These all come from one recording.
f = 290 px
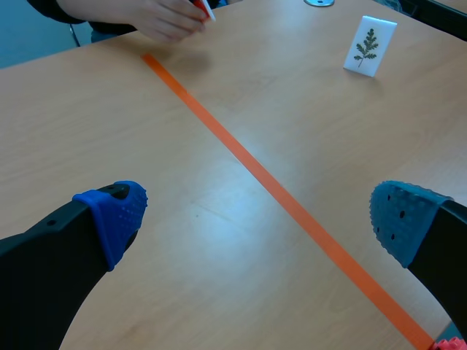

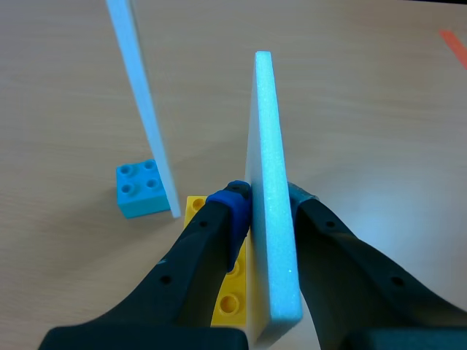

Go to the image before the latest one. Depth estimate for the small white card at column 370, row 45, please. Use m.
0.489 meters
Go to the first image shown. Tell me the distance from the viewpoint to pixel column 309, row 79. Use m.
0.511 meters
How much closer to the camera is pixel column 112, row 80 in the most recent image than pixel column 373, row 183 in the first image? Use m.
0.088 meters
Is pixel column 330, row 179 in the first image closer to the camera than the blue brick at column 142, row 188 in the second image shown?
No
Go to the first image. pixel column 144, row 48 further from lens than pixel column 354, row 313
Yes
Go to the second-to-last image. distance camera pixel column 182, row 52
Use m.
0.548 meters
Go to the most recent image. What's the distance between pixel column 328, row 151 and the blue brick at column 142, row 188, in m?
0.154 meters
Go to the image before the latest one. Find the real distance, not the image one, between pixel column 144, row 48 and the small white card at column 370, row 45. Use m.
0.413 meters
